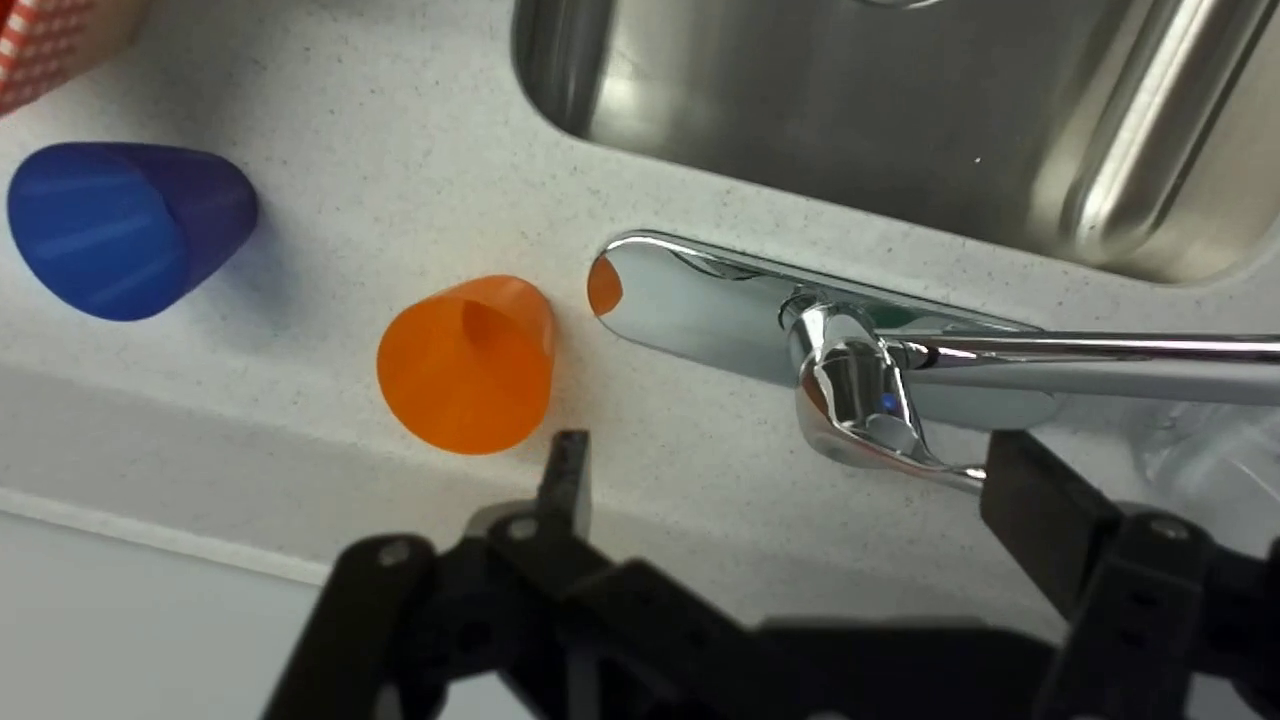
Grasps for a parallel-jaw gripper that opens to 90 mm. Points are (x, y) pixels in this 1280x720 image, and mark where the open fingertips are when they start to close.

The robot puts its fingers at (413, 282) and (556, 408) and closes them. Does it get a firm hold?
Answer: Yes

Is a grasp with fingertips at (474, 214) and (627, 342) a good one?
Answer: No

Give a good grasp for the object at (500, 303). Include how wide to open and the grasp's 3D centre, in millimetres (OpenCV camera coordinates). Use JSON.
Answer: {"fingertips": [[409, 292], [559, 399]], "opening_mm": 90, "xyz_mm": [-78, -8, 365]}

